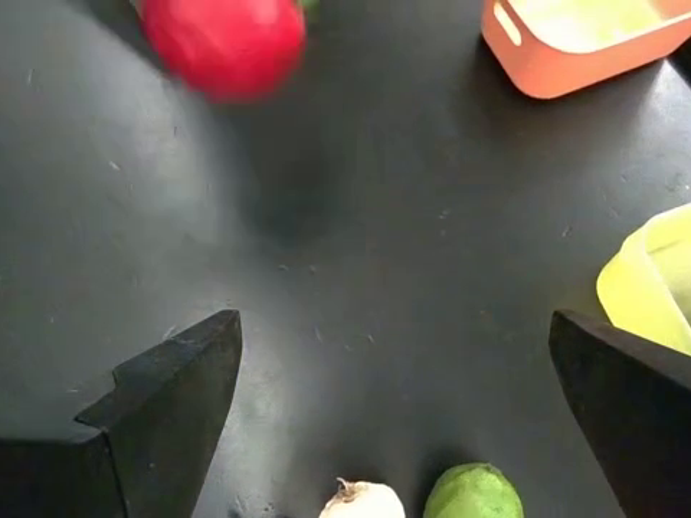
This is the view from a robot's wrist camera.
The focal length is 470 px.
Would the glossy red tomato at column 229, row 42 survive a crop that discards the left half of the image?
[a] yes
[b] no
[b]

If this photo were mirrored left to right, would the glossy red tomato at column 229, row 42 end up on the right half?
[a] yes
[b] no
[a]

